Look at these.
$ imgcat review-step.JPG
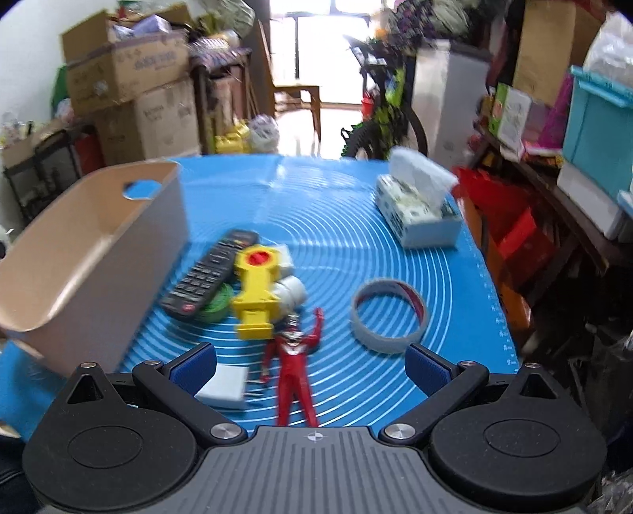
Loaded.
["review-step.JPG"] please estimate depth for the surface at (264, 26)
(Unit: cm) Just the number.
156.2
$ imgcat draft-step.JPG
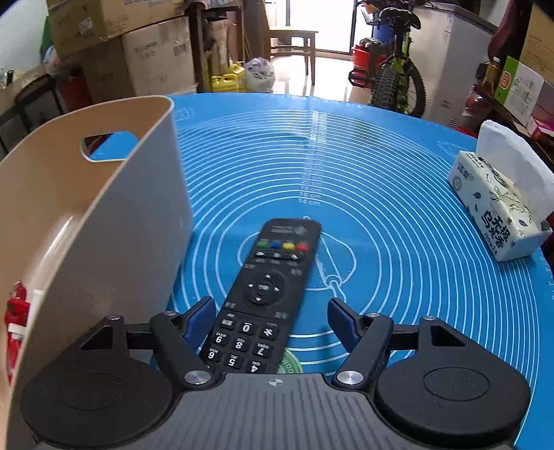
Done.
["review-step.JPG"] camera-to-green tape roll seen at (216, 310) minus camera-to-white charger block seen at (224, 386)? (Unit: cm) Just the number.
6.4
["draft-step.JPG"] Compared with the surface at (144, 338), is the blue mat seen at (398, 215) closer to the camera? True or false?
false
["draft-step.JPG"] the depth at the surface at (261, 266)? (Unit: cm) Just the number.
17.4
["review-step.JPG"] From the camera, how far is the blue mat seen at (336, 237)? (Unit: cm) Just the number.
41.1
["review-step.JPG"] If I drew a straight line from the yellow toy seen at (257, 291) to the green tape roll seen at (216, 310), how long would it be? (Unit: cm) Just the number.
6.4
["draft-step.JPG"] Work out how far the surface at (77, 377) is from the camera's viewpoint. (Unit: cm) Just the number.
4.6
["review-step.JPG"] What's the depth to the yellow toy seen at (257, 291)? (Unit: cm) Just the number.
26.1
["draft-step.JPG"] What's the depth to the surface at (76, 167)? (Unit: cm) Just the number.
20.1
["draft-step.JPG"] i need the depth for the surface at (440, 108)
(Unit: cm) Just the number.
100.9
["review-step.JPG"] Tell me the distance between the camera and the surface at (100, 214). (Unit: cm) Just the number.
38.4
